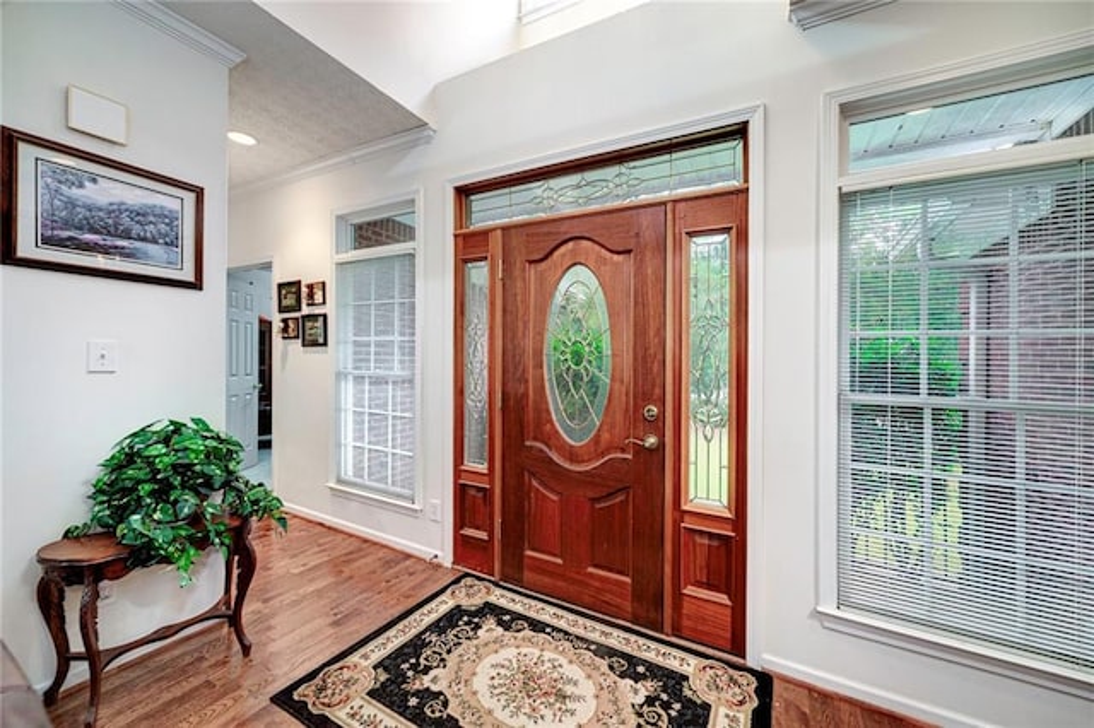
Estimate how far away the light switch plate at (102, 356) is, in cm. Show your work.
Endpoints: (102, 339), (102, 373)
Real size ≈ 13.8 cm
Size in the image = 373 - 339 = 34 px
Focal length ≈ 430 px
Depth = focal length · real size / size in the image = 430 · 13.8 / 34 = 174.5 cm
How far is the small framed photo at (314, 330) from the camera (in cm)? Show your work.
Endpoints: (314, 313), (314, 348)
Real size ≈ 26.3 cm
Size in the image = 348 - 313 = 35 px
Depth = focal length · real size / size in the image = 430 · 26.3 / 35 = 323.1 cm
